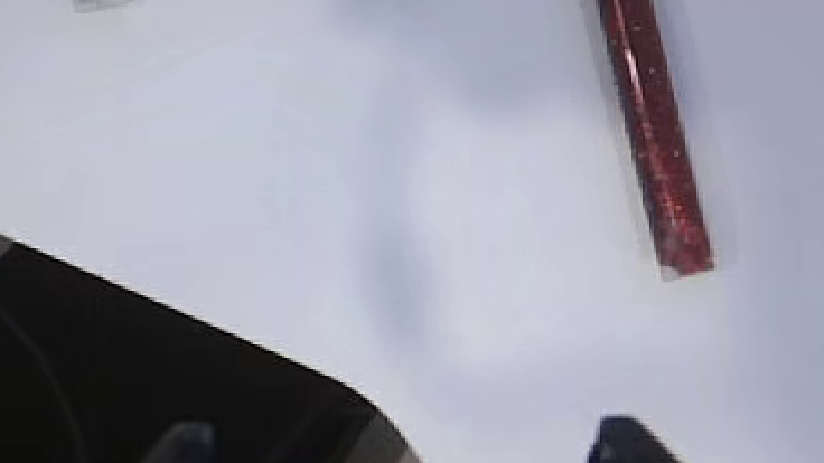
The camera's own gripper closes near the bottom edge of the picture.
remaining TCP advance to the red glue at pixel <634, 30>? Approximately 7.1 inches
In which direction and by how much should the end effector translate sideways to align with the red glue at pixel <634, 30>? Right 2.6 inches
